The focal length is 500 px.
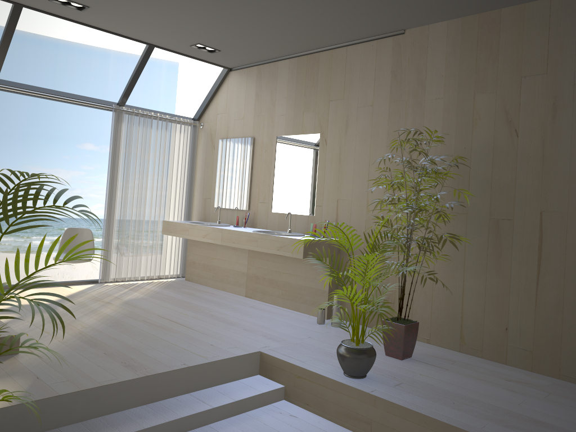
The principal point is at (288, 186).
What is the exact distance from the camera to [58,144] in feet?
49.0

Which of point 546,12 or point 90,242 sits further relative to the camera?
point 90,242

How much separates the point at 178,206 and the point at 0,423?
413 centimetres

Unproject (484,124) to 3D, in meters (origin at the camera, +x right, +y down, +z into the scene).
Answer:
(1.57, -0.50, 3.98)

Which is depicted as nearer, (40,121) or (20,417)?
(20,417)

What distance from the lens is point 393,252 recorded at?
3481 mm

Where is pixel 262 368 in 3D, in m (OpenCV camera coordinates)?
(-0.19, 1.32, 3.62)

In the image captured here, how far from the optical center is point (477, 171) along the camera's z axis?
4.00 m

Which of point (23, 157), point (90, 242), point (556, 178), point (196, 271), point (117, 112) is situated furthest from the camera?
point (23, 157)

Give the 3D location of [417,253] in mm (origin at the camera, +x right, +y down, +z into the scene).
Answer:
(1123, 588, 4314)

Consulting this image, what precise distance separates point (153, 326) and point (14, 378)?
4.54ft

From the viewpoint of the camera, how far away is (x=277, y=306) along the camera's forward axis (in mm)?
5242

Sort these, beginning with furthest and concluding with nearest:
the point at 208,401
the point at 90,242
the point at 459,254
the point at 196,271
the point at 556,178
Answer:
the point at 196,271 → the point at 90,242 → the point at 459,254 → the point at 556,178 → the point at 208,401

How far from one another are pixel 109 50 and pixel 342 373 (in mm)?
14803

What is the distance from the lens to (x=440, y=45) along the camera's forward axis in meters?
4.31

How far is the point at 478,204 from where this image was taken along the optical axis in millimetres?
3971

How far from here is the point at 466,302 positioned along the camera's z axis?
3.98m

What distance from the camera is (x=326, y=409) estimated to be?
125 inches

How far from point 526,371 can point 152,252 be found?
4324 millimetres

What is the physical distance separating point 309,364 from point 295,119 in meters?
2.84

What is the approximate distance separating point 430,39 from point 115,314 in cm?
371

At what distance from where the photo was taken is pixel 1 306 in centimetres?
446

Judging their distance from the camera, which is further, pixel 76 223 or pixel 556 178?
pixel 76 223
